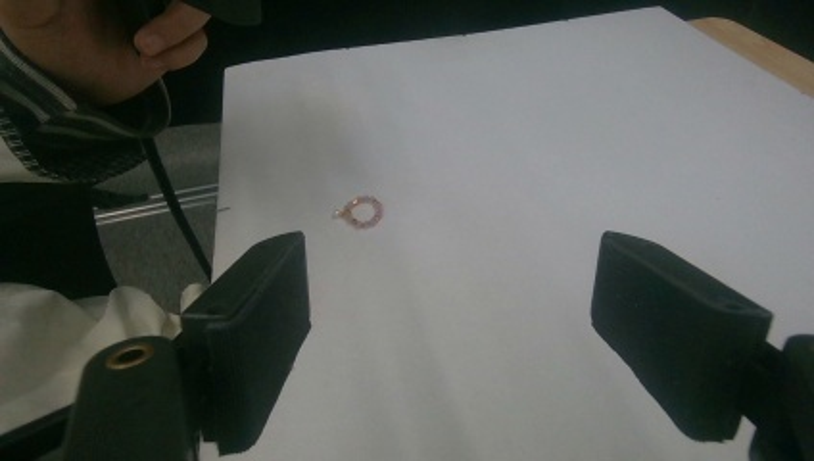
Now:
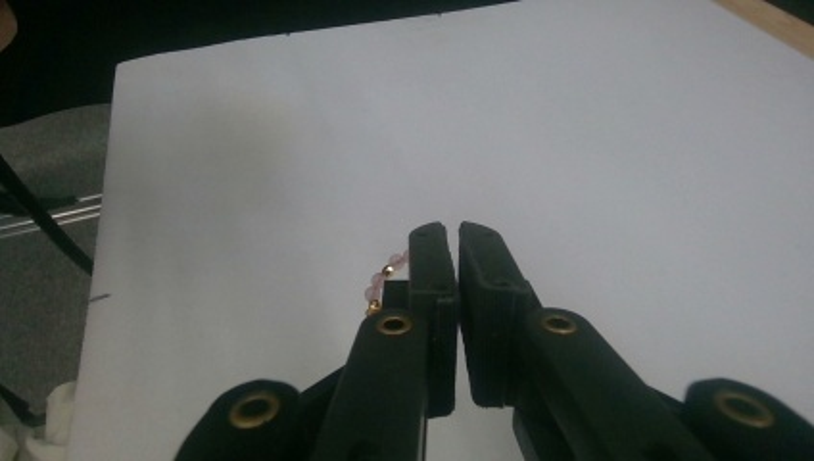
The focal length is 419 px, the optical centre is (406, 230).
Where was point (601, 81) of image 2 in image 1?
[588, 85]
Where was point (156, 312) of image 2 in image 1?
[262, 218]
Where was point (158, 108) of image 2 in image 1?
[255, 98]
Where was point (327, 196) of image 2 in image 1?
[374, 156]
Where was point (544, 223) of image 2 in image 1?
[528, 177]
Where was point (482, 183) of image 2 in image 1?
[486, 151]
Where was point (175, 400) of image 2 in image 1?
hidden
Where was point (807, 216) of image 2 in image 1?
[730, 179]
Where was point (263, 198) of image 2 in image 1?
[330, 156]
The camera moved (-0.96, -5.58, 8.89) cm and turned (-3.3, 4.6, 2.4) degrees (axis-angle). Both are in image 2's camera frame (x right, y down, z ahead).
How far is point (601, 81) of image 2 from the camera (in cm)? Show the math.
Same point in image 1: (588, 85)
Lens distortion: small
With the camera's turn undone = (588, 85) rotated by (3.3, -4.6, -2.4) degrees = (546, 56)
Shift in x = 546 - 601 = -55 px
Pixels from centre = 546 - 406 = 140 px
Depth = (focal length * move right - pixels from centre * move ahead) / shift = (419 * (-0.96) - 140 * 8.89) / (-55) = (-402.24 - 1244.6) / (-55) = -1646.84 / (-55) = 29.9 cm
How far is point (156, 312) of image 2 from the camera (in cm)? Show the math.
Same point in image 1: (262, 218)
Lens distortion: small
With the camera's turn undone = (262, 218) rotated by (3.3, -4.6, -2.4) degrees = (222, 200)
Shift in y = 200 - 312 = -112 px
Pixels from centre = 200 - 230 = -30 px
Depth = (focal length * move down - pixels from centre * move ahead) / shift = (419 * (-5.58) - (-30) * 8.89) / (-112) = (-2338.02 - (-266.7)) / (-112) = -2071.32 / (-112) = 18.5 cm
